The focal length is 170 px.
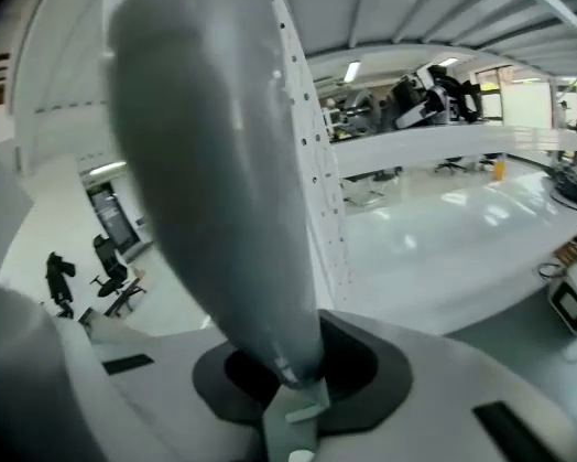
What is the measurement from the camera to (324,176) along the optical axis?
0.245 m

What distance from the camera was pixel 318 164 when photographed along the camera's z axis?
0.778 ft

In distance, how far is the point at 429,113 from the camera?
0.232 metres

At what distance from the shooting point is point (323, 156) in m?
0.230

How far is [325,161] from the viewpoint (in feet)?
0.767

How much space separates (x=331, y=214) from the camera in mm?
276

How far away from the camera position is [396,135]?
0.635 feet

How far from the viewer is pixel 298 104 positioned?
19.6 cm

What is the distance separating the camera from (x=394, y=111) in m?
0.286
